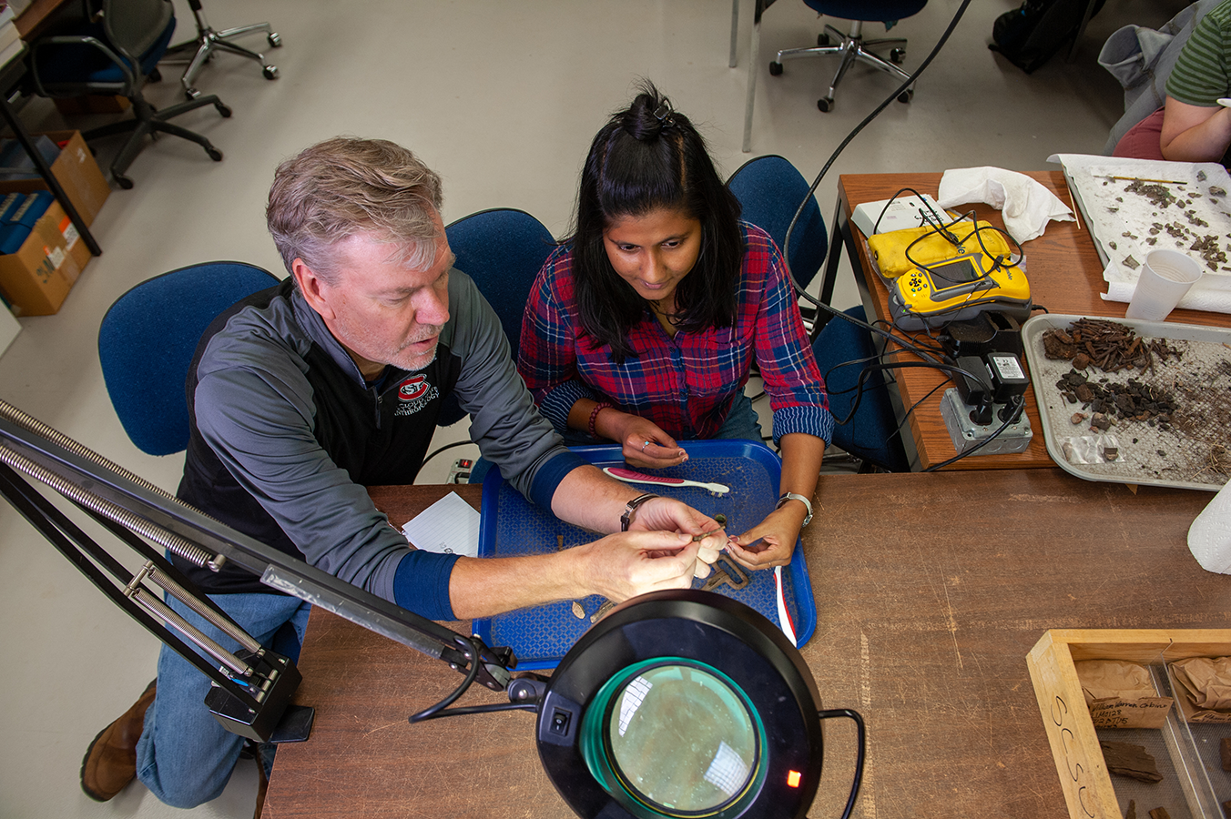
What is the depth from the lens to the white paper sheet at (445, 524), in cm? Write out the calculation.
Edge pixels: (401, 526), (479, 526)
Physical size parallel to the image plane ~ 13.4 cm
Size in pixels = 479 - 401 = 78 px
Focal length ~ 730 px
Distance = focal length * physical size / size in pixels = 730 * 13.4 / 78 = 125.4 cm
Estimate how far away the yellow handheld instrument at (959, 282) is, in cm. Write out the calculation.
Edge pixels: (881, 276), (1027, 276)
Physical size parallel to the image plane ~ 30.4 cm
Size in pixels = 1027 - 881 = 146 px
Distance = focal length * physical size / size in pixels = 730 * 30.4 / 146 = 152.0 cm
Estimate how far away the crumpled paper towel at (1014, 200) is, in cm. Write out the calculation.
Edge pixels: (949, 170), (1061, 220)
Physical size parallel to the image plane ~ 29.1 cm
Size in pixels = sqrt((1061 - 949)**2 + (220 - 170)**2) = 123 px
Distance = focal length * physical size / size in pixels = 730 * 29.1 / 123 = 172.7 cm
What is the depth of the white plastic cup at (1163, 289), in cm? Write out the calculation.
Edge pixels: (1177, 251), (1152, 321)
Physical size parallel to the image plane ~ 15.2 cm
Size in pixels = sqrt((1177 - 1152)**2 + (321 - 251)**2) = 74 px
Distance = focal length * physical size / size in pixels = 730 * 15.2 / 74 = 149.9 cm
